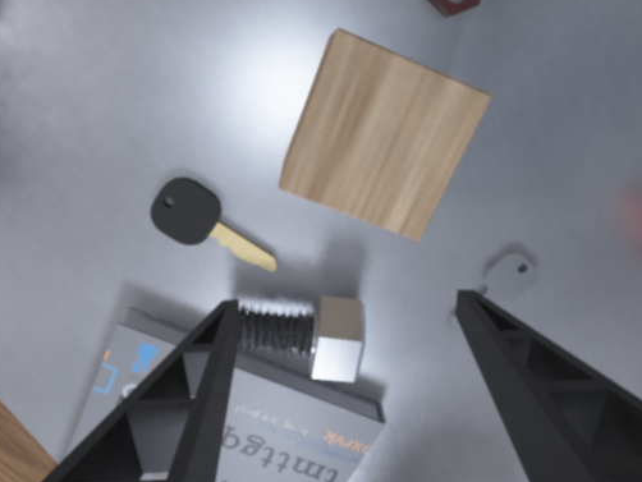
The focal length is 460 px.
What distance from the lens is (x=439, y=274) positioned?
196 mm

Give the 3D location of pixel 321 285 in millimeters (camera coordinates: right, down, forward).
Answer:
(0, 19, 197)

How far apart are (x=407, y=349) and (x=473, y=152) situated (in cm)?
9.1

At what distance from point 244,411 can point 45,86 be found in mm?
149

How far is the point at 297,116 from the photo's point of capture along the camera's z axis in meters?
0.171

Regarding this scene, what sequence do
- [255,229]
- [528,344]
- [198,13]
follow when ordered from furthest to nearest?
[255,229]
[198,13]
[528,344]

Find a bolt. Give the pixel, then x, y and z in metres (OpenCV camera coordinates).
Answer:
(313,335), at (-0.003, 0.036, 0.178)

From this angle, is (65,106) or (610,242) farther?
(610,242)

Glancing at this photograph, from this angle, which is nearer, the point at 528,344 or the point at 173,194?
the point at 528,344

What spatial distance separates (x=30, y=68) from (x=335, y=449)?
0.196 meters

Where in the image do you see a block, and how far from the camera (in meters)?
(380, 134), 0.129 meters

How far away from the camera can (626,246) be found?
19.5cm

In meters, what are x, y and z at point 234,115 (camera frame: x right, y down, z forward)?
(-0.032, -0.046, 0.170)

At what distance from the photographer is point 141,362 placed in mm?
191

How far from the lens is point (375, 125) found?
0.128m

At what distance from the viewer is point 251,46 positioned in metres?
0.162

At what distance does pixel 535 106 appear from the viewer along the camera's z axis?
0.566 ft

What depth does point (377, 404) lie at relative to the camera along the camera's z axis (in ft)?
0.718

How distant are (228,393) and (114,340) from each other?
95mm

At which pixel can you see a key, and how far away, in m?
[201, 220], 0.180 m
